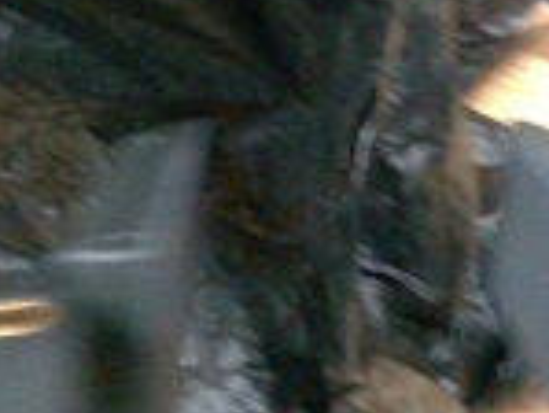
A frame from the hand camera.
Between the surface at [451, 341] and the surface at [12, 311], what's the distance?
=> 11 cm
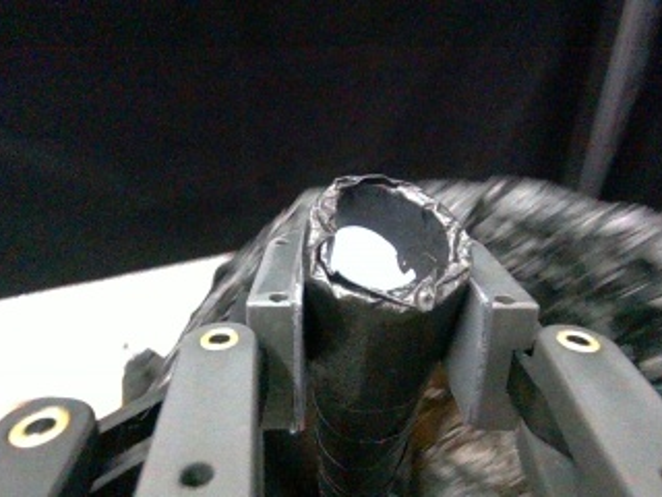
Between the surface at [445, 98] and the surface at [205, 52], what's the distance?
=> 65 cm
